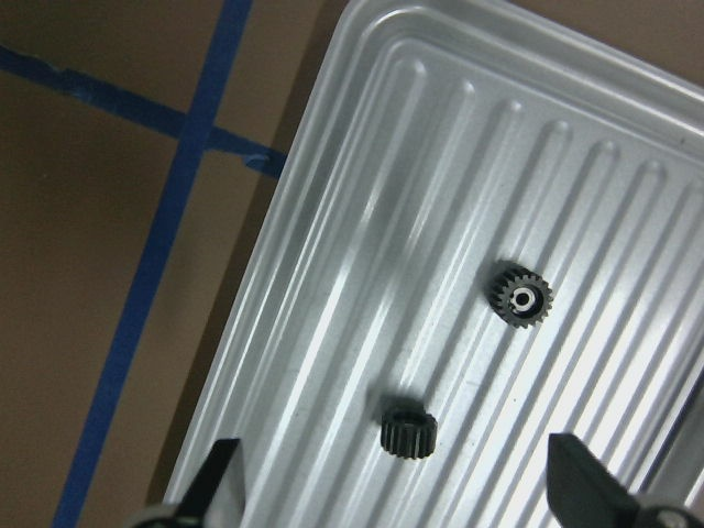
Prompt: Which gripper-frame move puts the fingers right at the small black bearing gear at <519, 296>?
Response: 2.0 inches to the right, 1.6 inches up and 1.6 inches forward.

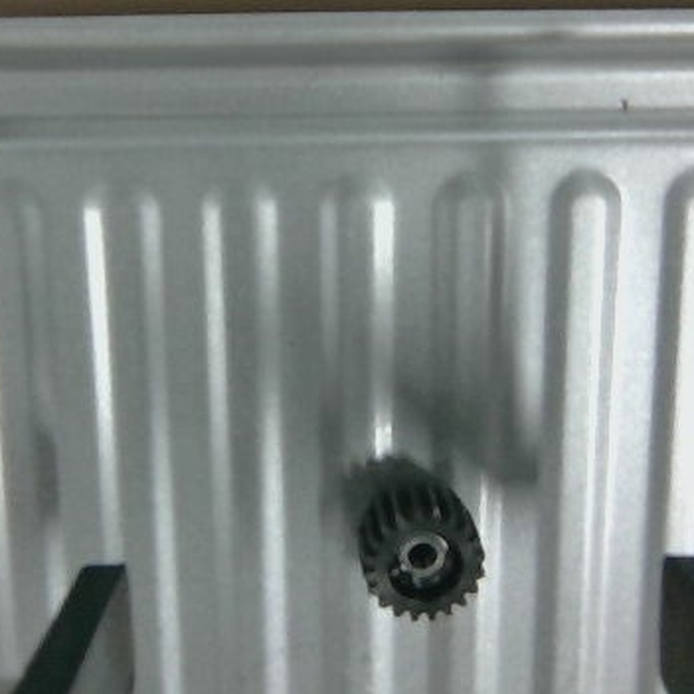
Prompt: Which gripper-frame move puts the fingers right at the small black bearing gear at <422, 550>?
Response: 0.2 inches to the right, 0.2 inches up and 0.2 inches forward.

